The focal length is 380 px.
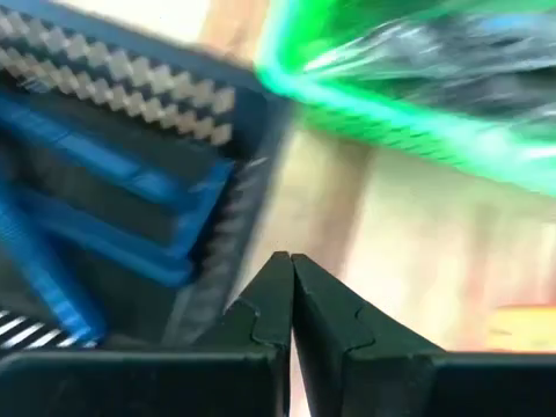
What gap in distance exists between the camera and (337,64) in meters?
0.11

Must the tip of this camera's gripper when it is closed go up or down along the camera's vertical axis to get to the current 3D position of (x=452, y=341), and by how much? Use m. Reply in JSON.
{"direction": "down", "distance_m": 0.035}

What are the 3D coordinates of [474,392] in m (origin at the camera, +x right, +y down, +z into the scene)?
(0.019, 0.018, 0.037)

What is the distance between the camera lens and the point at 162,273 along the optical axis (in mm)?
136

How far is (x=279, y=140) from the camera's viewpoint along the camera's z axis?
107 millimetres

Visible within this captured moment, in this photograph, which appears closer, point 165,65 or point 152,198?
point 165,65

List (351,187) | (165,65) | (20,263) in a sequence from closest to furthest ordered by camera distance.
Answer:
(165,65), (20,263), (351,187)

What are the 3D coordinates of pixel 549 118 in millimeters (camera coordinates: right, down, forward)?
(78, -26, 112)

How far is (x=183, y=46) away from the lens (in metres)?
0.10

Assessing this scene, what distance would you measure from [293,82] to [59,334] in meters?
0.12

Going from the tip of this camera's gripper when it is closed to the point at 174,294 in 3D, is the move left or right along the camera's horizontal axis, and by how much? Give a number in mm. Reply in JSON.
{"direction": "left", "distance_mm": 43}

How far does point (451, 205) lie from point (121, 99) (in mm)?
141

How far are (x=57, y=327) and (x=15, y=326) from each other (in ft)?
0.04

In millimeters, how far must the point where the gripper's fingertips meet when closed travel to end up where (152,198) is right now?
64

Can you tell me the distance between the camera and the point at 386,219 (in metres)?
0.16

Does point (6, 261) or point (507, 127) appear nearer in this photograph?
point (507, 127)

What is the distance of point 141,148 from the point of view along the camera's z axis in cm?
14.4

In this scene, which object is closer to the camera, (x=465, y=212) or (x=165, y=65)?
(x=165, y=65)

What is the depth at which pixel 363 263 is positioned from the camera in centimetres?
15.9

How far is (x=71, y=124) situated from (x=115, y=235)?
0.05 m

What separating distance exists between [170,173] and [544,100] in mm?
124

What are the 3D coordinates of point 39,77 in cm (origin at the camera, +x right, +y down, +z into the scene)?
(-8.8, -4.8, 13.2)

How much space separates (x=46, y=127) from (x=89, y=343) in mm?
82

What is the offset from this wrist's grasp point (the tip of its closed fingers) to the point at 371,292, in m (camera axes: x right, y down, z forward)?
(0.035, 0.015, 0.048)

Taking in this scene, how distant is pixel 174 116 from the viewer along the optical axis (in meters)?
0.13

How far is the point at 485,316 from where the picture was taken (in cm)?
16.1

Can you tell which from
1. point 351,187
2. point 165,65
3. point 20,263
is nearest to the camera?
point 165,65
